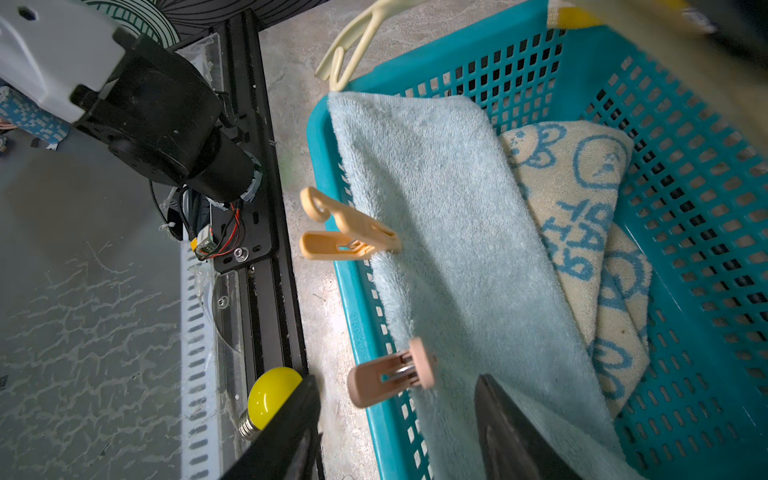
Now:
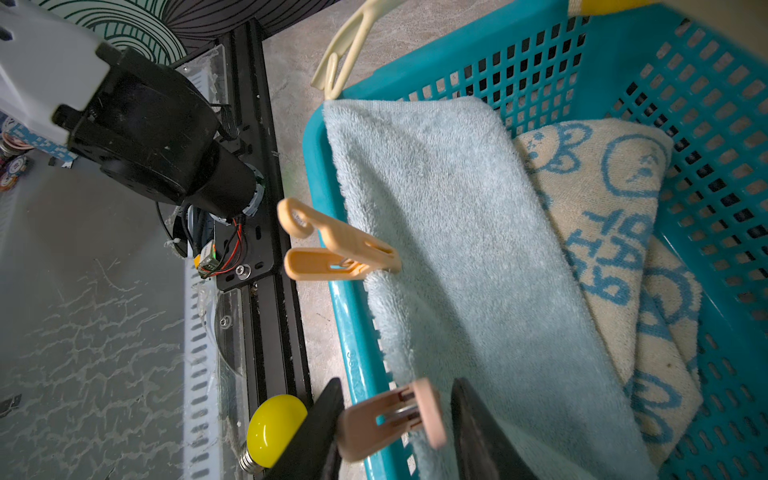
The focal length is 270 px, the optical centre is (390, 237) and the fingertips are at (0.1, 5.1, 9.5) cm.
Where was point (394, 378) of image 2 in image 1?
[395, 343]
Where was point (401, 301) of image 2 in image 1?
[402, 278]
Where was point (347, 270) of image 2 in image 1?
[353, 251]
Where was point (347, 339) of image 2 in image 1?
[352, 312]
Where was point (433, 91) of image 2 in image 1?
[427, 89]
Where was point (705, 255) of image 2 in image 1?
[657, 241]
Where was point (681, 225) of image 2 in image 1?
[639, 215]
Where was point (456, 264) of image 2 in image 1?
[448, 245]
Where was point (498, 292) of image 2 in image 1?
[484, 269]
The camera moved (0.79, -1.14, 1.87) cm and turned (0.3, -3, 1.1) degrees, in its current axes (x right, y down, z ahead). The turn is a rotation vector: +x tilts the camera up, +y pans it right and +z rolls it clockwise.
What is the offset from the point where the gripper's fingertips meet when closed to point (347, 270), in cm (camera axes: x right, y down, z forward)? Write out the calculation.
In image 1: (353, 251)
Lens distortion: small
Without the rotation = (353, 251) rotated by (-0.3, 3, -1.1) degrees = (368, 253)
Disparity in x = 368 - 347 = 21 px
Pixels from centre = 368 - 390 = -22 px
Depth = (focal length * move right - pixels from centre * move ahead) / disparity = (270 * 0.79 - (-22) * 1.87) / 21 = (213.3 - (-41.14)) / 21 = 254.44 / 21 = 12.1 cm
Right of the camera = (x - centre x) * depth / focal length = (347 - 390) * 12.1 / 270 = -1.9 cm
Down from the camera = (y - centre y) * depth / focal length = (270 - 237) * 12.1 / 270 = 1.5 cm
Offset = (right, down, depth) - fingertips = (-1.9, 1.5, 12.1) - (0.1, 5.1, 9.5) = (-2.0, -3.6, 2.6) cm
If I closed now, would that point be between the fingertips? no
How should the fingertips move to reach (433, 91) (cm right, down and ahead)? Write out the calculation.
In image 1: (427, 89)
Lens distortion: small
Without the rotation = (427, 89) rotated by (-0.3, 3, -1.1) degrees = (439, 89)
Disparity in x = 439 - 433 = 6 px, too small to triangulate
Estimated depth ~ 19.6 cm
Right of the camera ~ 3.1 cm
Down from the camera ~ -9.9 cm
Offset = (right, down, depth) - fingertips = (3.1, -9.9, 19.6) - (0.1, 5.1, 9.5) = (3.0, -15.0, 10.1) cm
If I closed now, would that point be between the fingertips? no
